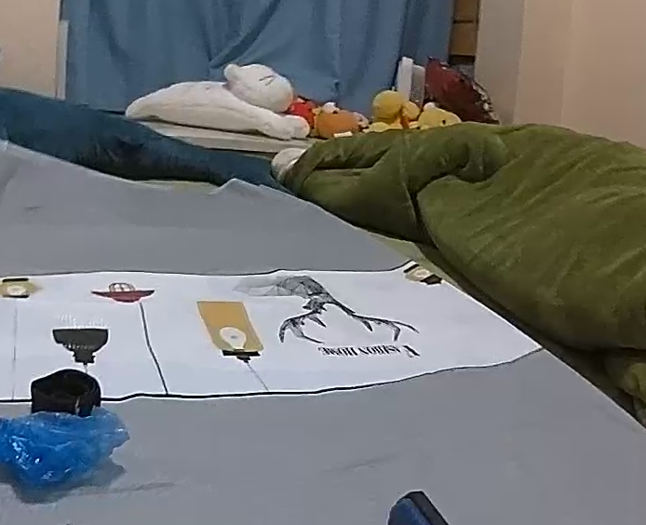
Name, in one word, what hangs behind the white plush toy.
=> Curtain
Please report the distance between the lens and the crumpled blue plastic bag at (55, 447). Measure in millimeters. Roughly is fine.
=> ~320 millimeters
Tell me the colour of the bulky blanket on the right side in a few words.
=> Olive green
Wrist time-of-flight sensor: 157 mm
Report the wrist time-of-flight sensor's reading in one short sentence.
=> The wrist time-of-flight sensor reads 157 mm.
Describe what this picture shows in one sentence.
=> A bed with a grey sheet that has a white printed panel, with a crumpled blue plastic bag and a black ring-shaped item on it, a green blanket to the right, and plush toys in front of a blue curtain at the back.
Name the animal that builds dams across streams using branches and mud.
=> The beaver
How far apart, point to point, are the point at (570, 114) and the crumpled blue plastic bag at (55, 447)? Measure in millimeters. Roughly is fine.
=> ~2095 millimeters
